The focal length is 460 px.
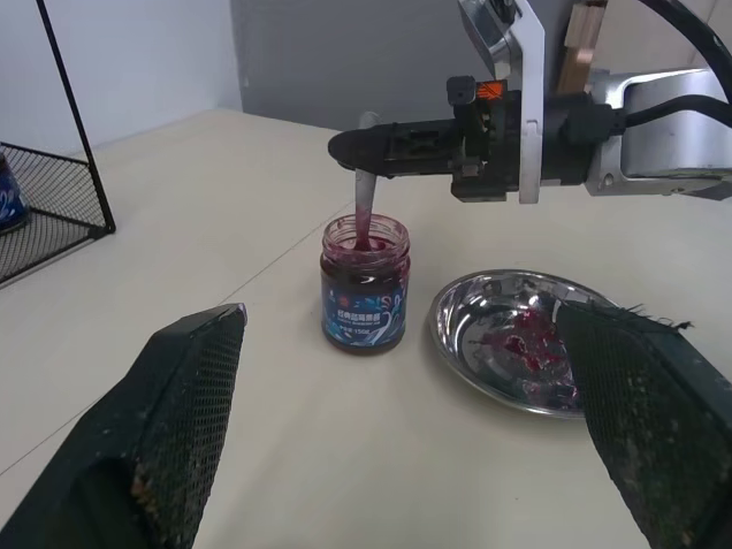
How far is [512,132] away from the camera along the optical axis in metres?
0.219

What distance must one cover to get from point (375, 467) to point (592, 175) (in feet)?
0.611

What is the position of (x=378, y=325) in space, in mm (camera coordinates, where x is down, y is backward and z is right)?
(33, -291, 8)

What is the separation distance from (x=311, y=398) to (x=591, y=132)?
0.208 meters

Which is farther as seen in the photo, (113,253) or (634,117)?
(113,253)

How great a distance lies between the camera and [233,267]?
1.287 ft

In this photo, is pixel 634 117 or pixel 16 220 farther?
pixel 16 220

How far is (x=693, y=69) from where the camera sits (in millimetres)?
203

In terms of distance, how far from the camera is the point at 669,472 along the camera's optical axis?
65 millimetres

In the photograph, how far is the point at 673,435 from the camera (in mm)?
64

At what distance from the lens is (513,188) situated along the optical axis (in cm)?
23.4

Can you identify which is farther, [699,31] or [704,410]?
[699,31]

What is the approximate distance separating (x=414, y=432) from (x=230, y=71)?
2.672 feet

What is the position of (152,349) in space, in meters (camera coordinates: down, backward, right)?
(0.012, -0.072, -0.034)

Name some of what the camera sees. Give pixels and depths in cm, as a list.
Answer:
- spoon (363, 204): 27.5 cm
- jam jar (363, 287): 27.5 cm

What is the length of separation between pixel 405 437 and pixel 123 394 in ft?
0.697

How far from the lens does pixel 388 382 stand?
0.288 metres

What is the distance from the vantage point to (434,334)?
29.5cm
